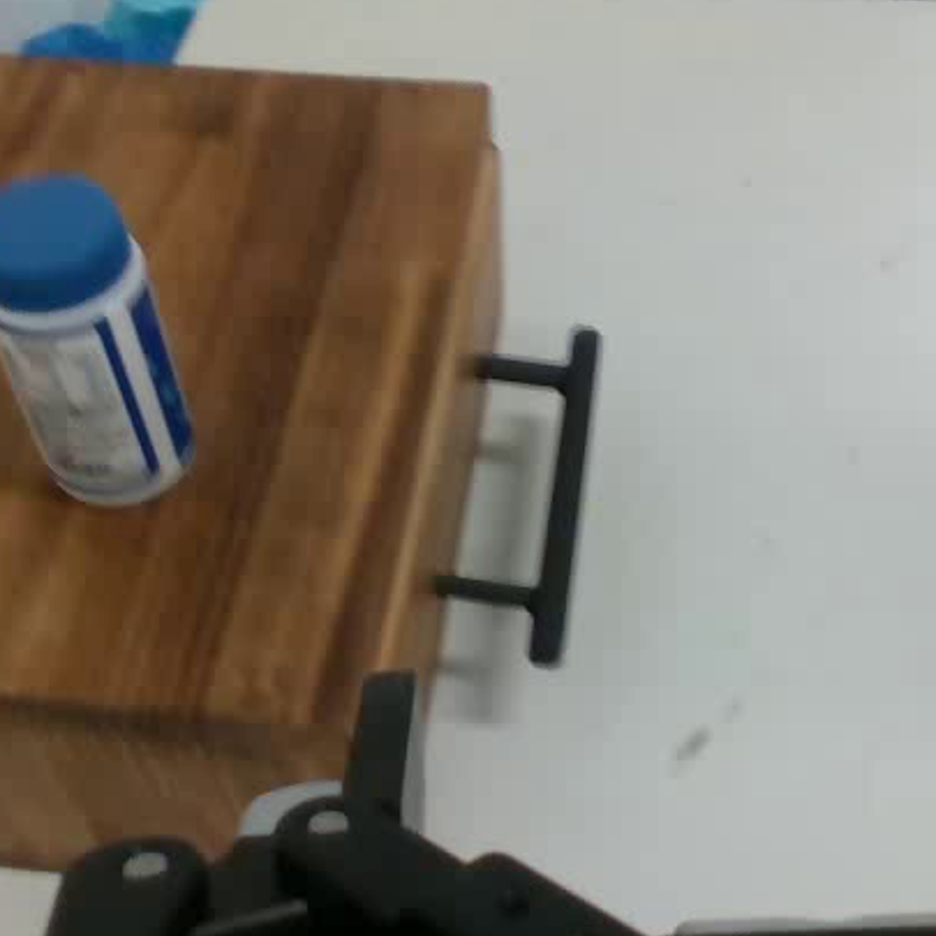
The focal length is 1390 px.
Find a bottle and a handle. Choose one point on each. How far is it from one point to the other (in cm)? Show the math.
Bottle: at (84, 336), depth ≈ 41.6 cm
Handle: at (565, 500), depth ≈ 58.4 cm
Difference in the image plane ≈ 15.7 cm
Depth difference = 58.4 - 41.6 = 16.8 cm
Straight-line distance = sqrt(difference in the image plane^2 + depth difference^2) = sqrt(15.7^2 + 16.8^2) = 23.0 cm
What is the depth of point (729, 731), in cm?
57.6
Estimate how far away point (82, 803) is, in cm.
48.4
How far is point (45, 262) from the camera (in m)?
0.403
